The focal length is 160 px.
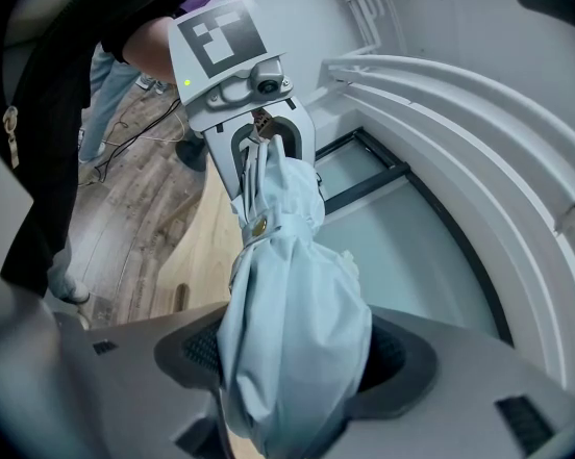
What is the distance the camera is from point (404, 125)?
98.3 centimetres

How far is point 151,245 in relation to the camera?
33.88 inches

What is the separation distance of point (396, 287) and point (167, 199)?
6.100 ft

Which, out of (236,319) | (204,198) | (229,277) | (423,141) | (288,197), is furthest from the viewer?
(423,141)

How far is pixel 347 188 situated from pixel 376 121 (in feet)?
2.47

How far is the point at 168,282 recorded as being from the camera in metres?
0.29

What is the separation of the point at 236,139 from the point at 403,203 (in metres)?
1.39

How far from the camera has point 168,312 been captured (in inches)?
10.19

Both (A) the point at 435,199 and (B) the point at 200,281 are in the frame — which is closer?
(B) the point at 200,281

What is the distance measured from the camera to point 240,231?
22.50 inches

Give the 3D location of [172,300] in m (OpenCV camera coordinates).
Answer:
(-0.250, 0.153, 0.280)

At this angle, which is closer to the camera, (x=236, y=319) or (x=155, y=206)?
(x=236, y=319)

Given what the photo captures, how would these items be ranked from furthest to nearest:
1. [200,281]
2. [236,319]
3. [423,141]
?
[423,141], [200,281], [236,319]

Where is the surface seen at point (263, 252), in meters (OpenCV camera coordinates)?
(-0.014, 0.013, 0.090)

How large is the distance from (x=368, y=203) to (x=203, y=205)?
4.257ft

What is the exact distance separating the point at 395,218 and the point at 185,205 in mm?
1461

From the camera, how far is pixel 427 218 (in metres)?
0.93

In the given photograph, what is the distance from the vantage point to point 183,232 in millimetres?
1123

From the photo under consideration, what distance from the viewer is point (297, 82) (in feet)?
5.87

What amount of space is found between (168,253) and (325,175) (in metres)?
1.73

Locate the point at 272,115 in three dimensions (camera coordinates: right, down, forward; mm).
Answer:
(-16, -113, 132)

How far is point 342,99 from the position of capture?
173.3 cm

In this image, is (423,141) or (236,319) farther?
(423,141)
